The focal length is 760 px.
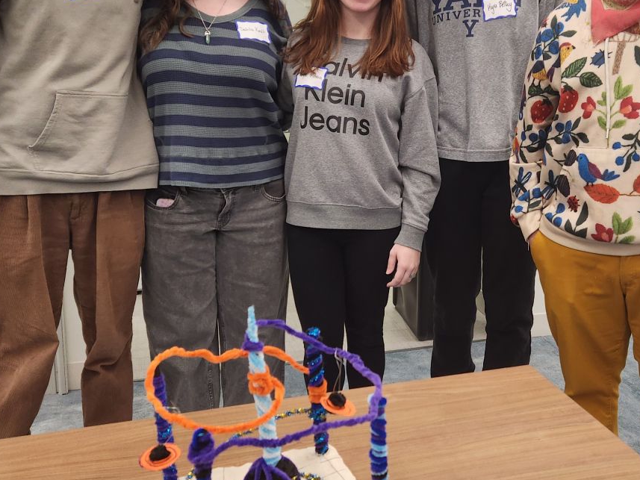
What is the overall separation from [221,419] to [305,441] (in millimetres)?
172

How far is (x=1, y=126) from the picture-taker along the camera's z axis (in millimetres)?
1786

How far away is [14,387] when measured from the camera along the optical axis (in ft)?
6.27

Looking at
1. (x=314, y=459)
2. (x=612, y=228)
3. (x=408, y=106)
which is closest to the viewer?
(x=314, y=459)

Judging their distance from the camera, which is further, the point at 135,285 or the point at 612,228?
the point at 135,285

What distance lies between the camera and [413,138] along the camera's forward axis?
73.2 inches

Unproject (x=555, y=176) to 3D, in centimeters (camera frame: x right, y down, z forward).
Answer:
(54, -15, 168)

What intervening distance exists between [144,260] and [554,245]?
997mm

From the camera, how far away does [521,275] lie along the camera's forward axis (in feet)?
6.59

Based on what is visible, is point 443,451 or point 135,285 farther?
point 135,285

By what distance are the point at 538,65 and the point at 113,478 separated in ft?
3.95

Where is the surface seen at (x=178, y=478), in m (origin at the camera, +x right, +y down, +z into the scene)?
(-0.19, 0.32, 1.07)

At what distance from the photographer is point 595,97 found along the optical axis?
5.06 ft

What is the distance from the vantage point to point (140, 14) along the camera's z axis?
1846mm

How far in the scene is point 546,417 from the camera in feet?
4.00

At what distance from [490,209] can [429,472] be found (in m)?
1.01

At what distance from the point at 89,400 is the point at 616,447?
1.35 meters

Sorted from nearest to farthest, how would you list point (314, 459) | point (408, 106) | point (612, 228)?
point (314, 459) → point (612, 228) → point (408, 106)

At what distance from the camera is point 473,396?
130cm

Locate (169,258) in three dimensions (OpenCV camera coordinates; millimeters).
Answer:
(-355, 43, 1888)

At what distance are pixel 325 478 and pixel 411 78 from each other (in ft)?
3.59

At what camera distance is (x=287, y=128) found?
1.99 metres
